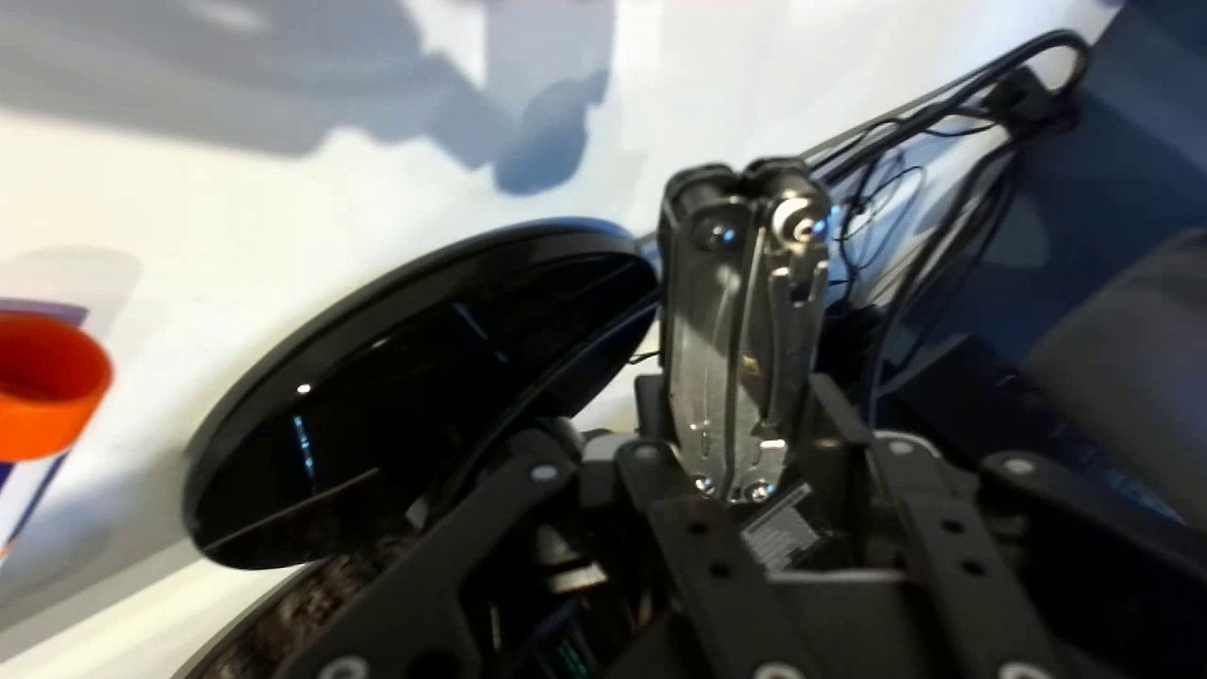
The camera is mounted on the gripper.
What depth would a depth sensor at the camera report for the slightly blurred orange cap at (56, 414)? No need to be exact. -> 5 in.
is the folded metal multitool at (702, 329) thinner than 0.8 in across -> No.
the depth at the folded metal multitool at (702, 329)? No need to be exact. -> 6 in.
